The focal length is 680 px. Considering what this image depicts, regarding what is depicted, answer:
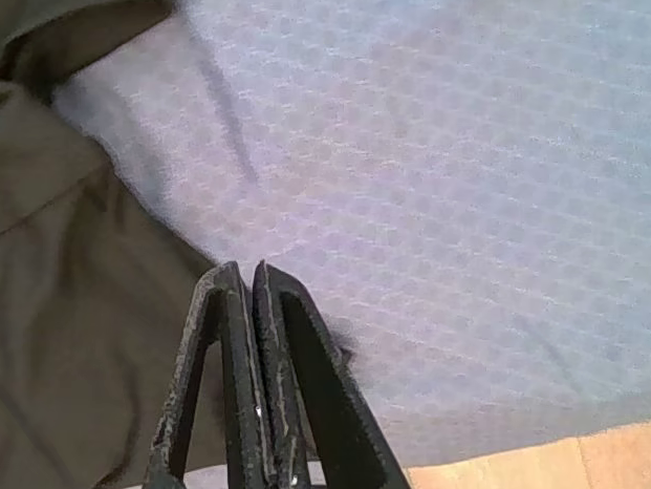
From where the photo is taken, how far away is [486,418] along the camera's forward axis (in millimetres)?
263

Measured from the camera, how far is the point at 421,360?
0.25m

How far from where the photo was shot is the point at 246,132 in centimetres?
24.2

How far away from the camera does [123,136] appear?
9.57 inches

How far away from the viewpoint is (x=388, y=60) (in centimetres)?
23.8

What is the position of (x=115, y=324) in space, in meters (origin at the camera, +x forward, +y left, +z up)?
(0.247, 0.080, -0.030)

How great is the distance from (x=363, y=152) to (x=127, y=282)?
96 millimetres

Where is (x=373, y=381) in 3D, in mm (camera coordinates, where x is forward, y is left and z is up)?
(256, -17, -51)

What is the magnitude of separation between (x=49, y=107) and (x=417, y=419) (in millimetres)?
176

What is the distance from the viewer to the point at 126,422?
255 mm

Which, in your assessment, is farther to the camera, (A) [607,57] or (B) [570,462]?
(B) [570,462]

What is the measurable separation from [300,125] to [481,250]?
7.6 centimetres

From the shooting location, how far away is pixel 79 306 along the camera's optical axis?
24.5 cm

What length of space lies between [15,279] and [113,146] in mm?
63

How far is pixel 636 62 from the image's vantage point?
236 mm

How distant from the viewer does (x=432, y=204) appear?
245 millimetres

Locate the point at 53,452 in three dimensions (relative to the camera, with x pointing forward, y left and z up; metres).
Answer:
(0.259, 0.111, -0.086)

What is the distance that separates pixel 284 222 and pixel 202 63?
6.3cm

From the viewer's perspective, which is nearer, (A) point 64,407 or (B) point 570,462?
(A) point 64,407

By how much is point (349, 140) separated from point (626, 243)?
0.10 m
